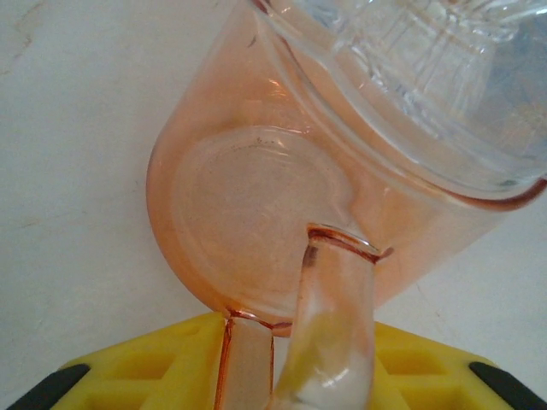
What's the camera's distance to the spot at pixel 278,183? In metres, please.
I'd estimate 0.146 m.
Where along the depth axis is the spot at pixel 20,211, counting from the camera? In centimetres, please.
10.7 cm, roughly.
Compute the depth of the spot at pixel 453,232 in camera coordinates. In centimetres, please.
17.8 cm, roughly.
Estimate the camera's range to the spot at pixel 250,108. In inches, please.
Approximately 6.3 in.
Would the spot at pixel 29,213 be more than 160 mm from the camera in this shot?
No.
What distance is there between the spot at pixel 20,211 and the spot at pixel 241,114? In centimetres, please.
Estimated: 9.4 cm.
